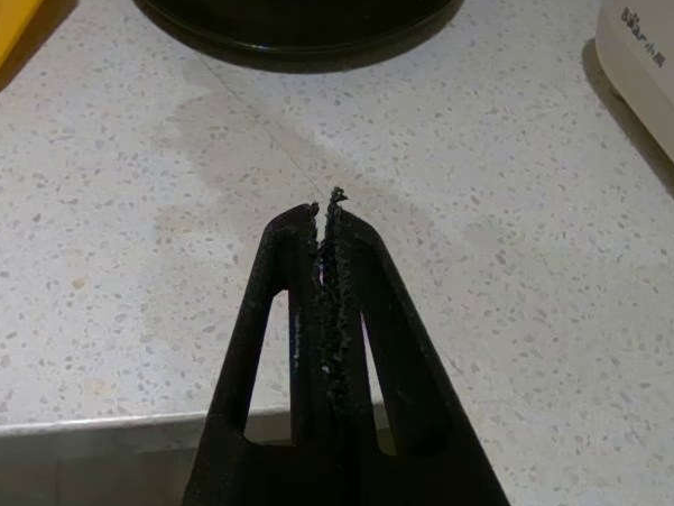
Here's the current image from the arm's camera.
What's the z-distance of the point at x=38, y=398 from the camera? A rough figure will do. 10 in
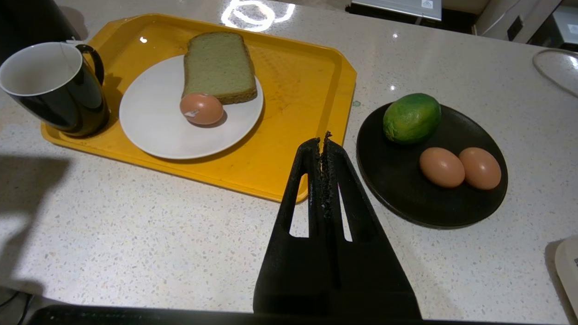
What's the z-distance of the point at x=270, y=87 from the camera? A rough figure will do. 19 in
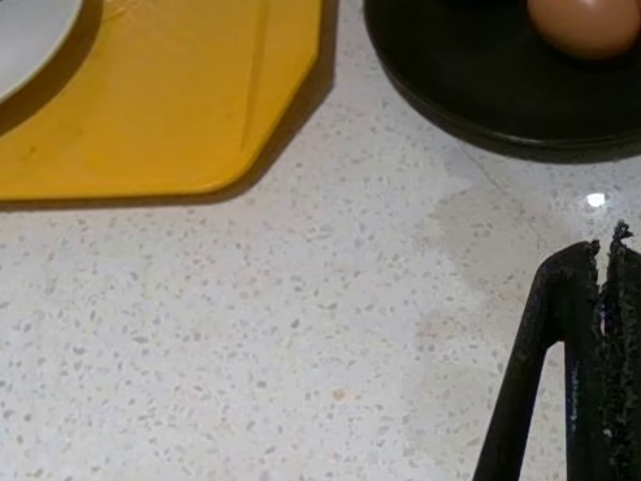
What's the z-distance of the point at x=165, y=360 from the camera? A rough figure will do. 14 in
